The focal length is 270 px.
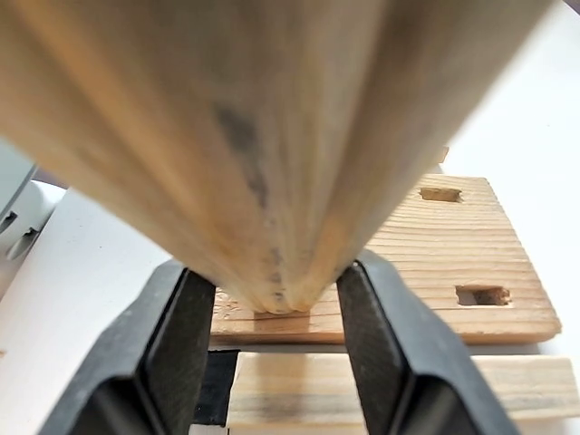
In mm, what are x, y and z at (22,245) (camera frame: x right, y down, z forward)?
(-184, 8, 192)

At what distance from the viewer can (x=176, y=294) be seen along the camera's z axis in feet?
0.218

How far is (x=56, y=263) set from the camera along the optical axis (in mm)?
190

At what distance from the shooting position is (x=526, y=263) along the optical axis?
0.533 ft

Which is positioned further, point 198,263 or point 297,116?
point 198,263

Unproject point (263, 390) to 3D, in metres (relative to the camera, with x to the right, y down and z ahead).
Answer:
(-0.010, 0.070, 0.123)

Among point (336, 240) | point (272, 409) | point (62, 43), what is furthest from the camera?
point (272, 409)

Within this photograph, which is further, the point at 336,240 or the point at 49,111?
the point at 336,240

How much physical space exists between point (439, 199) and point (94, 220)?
247 millimetres

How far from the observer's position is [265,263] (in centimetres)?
6.4

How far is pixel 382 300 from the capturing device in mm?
63

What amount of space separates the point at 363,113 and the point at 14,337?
0.754 feet

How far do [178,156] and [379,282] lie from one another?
0.053 metres

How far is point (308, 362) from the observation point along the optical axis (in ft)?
0.418

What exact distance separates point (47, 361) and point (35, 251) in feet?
0.266

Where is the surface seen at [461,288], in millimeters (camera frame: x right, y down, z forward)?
(92, 29, 144)

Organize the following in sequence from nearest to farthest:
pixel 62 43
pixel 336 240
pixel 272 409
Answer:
pixel 62 43 → pixel 336 240 → pixel 272 409

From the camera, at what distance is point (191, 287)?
71 millimetres

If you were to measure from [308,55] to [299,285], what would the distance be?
2.24 inches

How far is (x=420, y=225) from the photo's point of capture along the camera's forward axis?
16.2 centimetres

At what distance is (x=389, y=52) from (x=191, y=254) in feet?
0.171

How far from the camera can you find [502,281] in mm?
150
